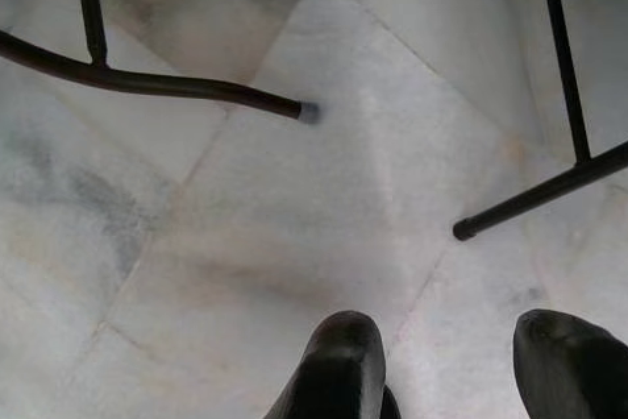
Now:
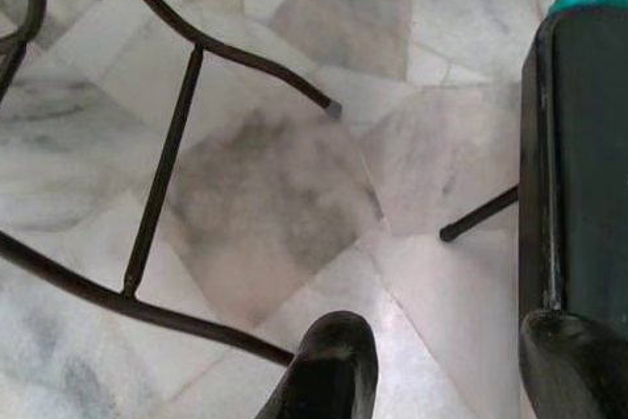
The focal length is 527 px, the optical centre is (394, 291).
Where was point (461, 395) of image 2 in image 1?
[472, 103]
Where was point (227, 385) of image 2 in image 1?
[236, 153]
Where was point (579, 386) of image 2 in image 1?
on the gripper
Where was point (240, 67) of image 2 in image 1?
out of view
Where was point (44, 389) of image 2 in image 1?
[60, 205]
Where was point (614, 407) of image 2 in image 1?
on the gripper
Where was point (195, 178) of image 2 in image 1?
out of view
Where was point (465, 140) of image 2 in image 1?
out of view
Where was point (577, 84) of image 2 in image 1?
out of view
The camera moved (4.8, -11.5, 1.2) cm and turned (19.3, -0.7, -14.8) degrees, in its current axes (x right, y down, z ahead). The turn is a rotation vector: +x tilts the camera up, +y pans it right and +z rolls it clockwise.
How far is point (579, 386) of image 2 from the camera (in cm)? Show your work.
Same point in image 1: it moves with the camera, so can't triangulate
Estimated depth ≈ 7.2 cm
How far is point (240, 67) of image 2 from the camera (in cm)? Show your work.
Same point in image 1: out of view, so can't triangulate
Estimated depth ≈ 93.7 cm
